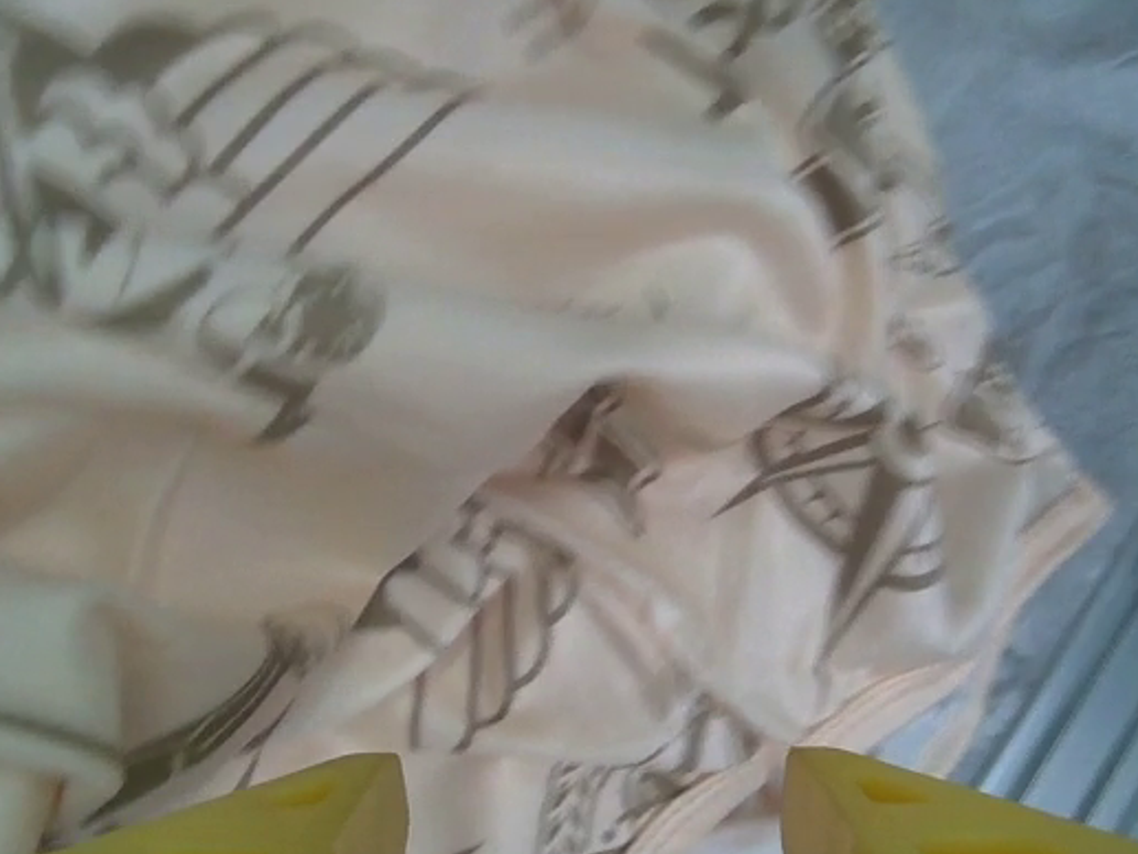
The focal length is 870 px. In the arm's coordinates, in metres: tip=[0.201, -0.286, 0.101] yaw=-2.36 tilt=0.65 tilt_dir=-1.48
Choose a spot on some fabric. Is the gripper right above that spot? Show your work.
Fabric: at (659, 527)
Where the gripper would land: (427, 686)
Error right in the picture: about 0.042 m
Error up in the picture: about 0.027 m
Picture right, in the arm's axes = (cos(yaw), sin(yaw)) = (cos(-2.36), sin(-2.36)) = (-0.710, -0.704)
Picture up, in the arm's axes = (-sin(yaw), cos(yaw)) = (0.704, -0.710)
Move = error right * picture right + error up * picture up = 0.042 * (-0.710, -0.704) + 0.027 * (0.704, -0.710) = (-0.011, -0.049) m
Target = tip + move = (0.201, -0.286) + (-0.011, -0.049) = (0.190, -0.335) m
Length of the move = sqrt((-0.011)^2 + (-0.049)^2) = 0.050 m
Lined up (within 0.02 m)? 0.050 >= 0.02, so no
